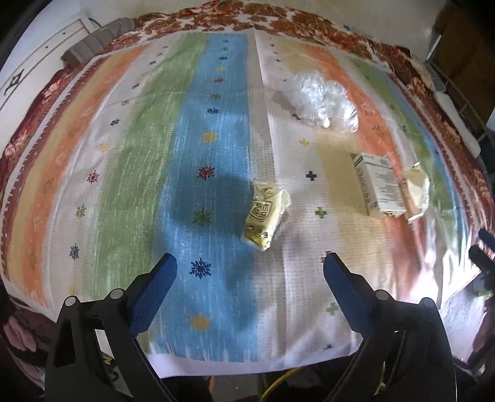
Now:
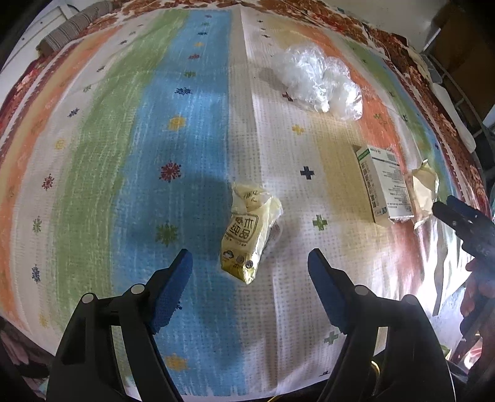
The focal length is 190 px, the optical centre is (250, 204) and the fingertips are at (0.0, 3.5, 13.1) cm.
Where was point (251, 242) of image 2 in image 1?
[267, 219]
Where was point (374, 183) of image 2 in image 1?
[367, 183]
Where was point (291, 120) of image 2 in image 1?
[299, 135]
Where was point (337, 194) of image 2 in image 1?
[336, 192]
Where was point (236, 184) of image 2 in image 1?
[256, 182]
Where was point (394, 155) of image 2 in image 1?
[388, 160]
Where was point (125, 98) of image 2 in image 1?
[164, 114]
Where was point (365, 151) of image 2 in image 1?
[360, 157]
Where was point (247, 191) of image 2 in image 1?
[264, 187]
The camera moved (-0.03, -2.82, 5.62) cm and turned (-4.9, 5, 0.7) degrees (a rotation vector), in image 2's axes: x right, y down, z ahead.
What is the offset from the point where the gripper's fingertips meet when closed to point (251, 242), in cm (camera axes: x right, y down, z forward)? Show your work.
Match in image 1: (267, 219)
Lens distortion: small
Corrected for the turn = (267, 219) rotated by (4.9, -5, -0.7) degrees = (250, 203)
Parallax in y = 203 - 242 = -39 px
Pixels from centre = 203 - 204 = -1 px
Depth = (focal length * move down - pixels from centre * move ahead) / parallax = (190 * (-2.82) - (-1) * 5.62) / (-39) = (-535.8 - (-5.62)) / (-39) = -530.18 / (-39) = 13.6 cm
Right of the camera = (x - centre x) * depth / focal length = (251 - 250) * 13.6 / 190 = 0.1 cm
Down from the camera = (y - centre y) * depth / focal length = (242 - 204) * 13.6 / 190 = 2.7 cm
From the fingertips = (right, down, depth) - fingertips = (0.1, 2.7, 13.6) - (0.0, 3.5, 13.1) = (0.1, -0.8, 0.5) cm
Is that point where the fingertips would close? maybe
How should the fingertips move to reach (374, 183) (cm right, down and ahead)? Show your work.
Match in image 1: (367, 183)
Lens distortion: large, but it mostly cancels out here
Corrected for the turn = (367, 183) rotated by (4.9, -5, -0.7) degrees = (346, 166)
Parallax in x = 346 - 374 = -28 px
Pixels from centre = 346 - 250 = 96 px
Depth = (focal length * move right - pixels from centre * move ahead) / parallax = (190 * (-0.03) - 96 * 5.62) / (-28) = (-5.7 - 539.52) / (-28) = -545.22 / (-28) = 19.5 cm
Right of the camera ≈ 15.1 cm
Down from the camera ≈ -2.6 cm
From the fingertips = (right, down, depth) - fingertips = (15.1, -2.6, 19.5) - (0.0, 3.5, 13.1) = (15.1, -6.1, 6.4) cm
Is that point where the fingertips would close? no
